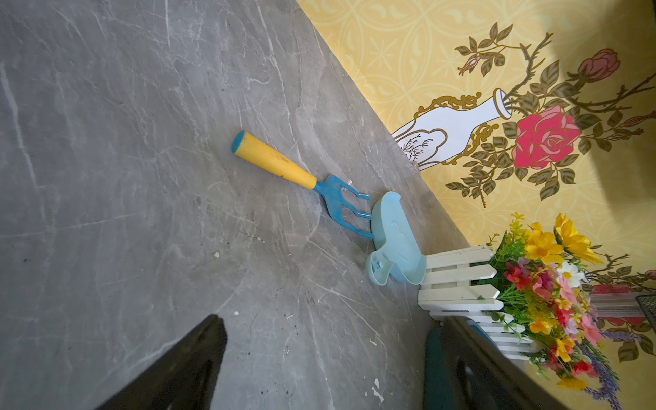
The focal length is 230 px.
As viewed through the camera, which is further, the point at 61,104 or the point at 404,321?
the point at 404,321

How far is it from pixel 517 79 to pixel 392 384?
20.38 inches

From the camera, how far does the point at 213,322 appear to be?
3.70 inches

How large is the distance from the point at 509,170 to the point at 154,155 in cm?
65.3

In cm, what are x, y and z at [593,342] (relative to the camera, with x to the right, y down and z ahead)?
(33.7, 17.2, 29.2)

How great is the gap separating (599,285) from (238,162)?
97.5 centimetres

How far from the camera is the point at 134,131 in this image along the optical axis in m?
0.189

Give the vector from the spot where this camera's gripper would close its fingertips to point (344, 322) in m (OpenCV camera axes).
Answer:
(0.018, 0.086, 0.177)

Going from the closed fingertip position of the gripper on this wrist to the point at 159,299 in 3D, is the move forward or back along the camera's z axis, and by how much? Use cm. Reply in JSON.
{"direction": "forward", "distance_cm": 7.1}

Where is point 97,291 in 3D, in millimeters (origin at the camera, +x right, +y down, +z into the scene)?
(-150, 56, 147)

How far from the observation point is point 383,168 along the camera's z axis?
45.3 cm

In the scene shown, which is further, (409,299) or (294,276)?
(409,299)

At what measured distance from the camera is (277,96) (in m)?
0.316

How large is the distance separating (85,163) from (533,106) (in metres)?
0.641

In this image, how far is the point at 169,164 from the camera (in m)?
0.199

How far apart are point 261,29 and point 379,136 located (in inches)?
10.88

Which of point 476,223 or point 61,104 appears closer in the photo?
point 61,104

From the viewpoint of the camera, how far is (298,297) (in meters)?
0.241

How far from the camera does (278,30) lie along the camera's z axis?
363 mm

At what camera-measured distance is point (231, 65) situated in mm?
279

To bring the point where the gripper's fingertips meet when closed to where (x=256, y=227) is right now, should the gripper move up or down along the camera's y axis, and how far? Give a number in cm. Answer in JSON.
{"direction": "up", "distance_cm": 2.3}

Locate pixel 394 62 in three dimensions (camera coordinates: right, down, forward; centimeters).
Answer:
(13.2, -26.1, 46.6)

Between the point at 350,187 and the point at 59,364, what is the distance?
0.309 meters

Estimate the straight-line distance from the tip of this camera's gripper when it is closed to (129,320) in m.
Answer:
0.148

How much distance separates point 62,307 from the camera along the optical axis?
13.6 centimetres

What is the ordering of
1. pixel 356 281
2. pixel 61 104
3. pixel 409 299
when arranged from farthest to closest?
pixel 409 299 > pixel 356 281 > pixel 61 104

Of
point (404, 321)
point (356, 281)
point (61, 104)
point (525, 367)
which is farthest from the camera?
point (525, 367)
